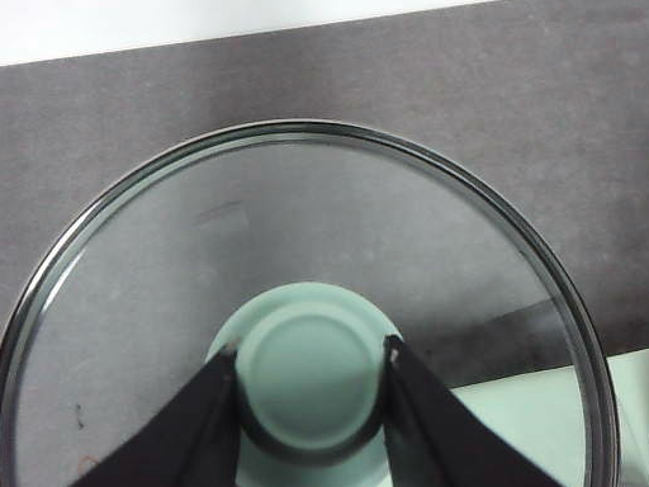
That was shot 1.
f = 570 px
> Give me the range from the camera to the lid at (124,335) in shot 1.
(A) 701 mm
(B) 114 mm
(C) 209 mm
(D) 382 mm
(D)
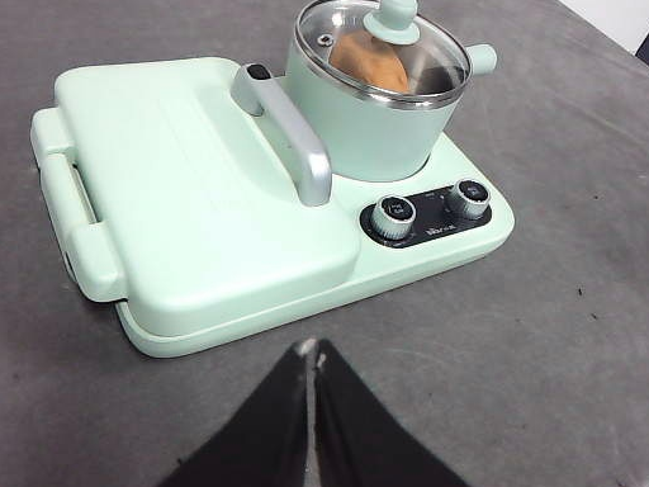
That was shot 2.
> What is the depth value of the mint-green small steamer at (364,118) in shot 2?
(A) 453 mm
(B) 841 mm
(A)
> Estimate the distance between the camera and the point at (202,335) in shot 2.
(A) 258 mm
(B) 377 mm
(B)
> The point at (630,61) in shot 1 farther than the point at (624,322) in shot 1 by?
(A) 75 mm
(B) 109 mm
(A)
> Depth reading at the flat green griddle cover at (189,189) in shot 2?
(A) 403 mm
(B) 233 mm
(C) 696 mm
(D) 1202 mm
(A)
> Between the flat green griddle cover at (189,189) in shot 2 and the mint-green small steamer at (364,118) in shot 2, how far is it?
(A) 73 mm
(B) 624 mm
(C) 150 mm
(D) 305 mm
(C)
